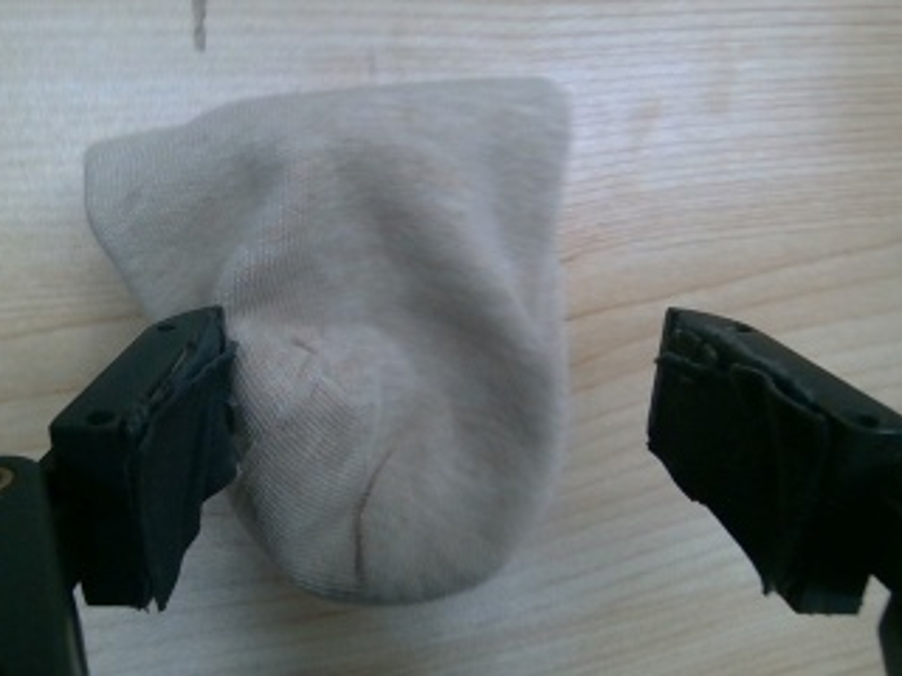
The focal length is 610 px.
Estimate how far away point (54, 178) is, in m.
0.120
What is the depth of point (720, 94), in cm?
14.2
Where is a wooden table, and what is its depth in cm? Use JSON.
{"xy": [768, 170], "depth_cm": 14.5}
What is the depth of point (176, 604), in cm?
13.3
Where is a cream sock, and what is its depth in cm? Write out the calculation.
Position in the image: (362, 308)
Endpoints: (328, 91), (328, 595)
Apparent span = 595 − 91 = 504 px
Real span ≈ 7.7 cm
Distance from the camera = focal length × real span / apparent span = 610 × 7.7 / 504 = 9.3 cm
